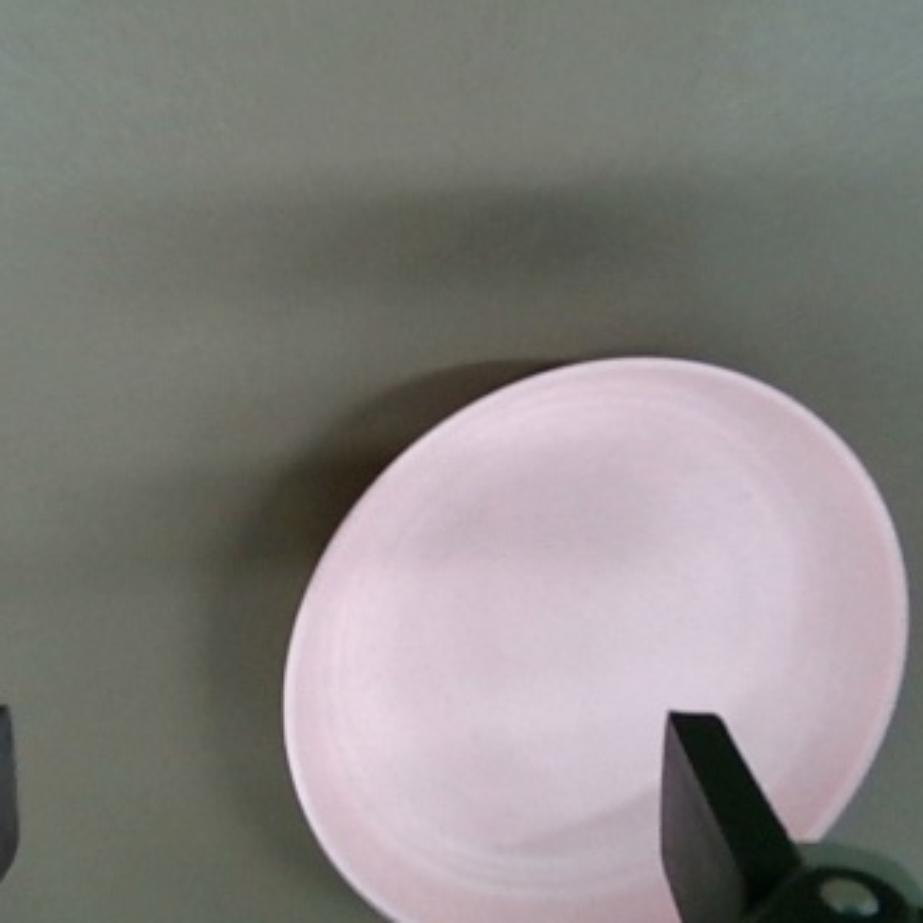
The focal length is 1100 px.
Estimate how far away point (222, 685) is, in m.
0.337
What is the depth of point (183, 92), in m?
0.303
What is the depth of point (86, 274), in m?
0.307
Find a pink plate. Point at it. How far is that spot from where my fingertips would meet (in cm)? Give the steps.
Where the fingertips would meet: at (337, 777), depth: about 16.4 cm
Pink plate: at (629, 541), depth: about 35.2 cm
Forward = object depth - fingertip depth = 35.2 - 16.4 = 18.8 cm
Right of the fingertips: about 8.1 cm
Down from the fingertips: about -0.5 cm
Distance = sqrt(forward^2 + right^2 + down^2) = sqrt(18.8^2 + 8.1^2 + (-0.5)^2) = 20.5 cm
